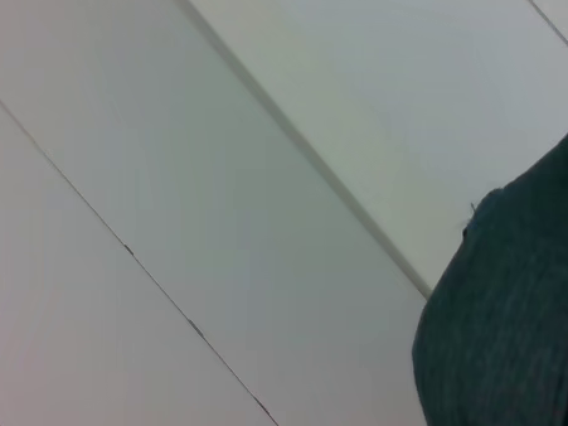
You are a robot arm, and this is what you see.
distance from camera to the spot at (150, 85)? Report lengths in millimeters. The spot at (150, 85) sits about 1394 millimeters away.
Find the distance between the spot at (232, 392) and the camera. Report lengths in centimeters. 136.0 centimeters.
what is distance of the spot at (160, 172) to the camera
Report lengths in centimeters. Close to 138.6 centimeters.
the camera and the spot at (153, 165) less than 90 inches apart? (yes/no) yes
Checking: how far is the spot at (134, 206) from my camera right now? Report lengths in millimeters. Around 1385 millimeters.
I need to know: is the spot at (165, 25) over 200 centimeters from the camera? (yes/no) no
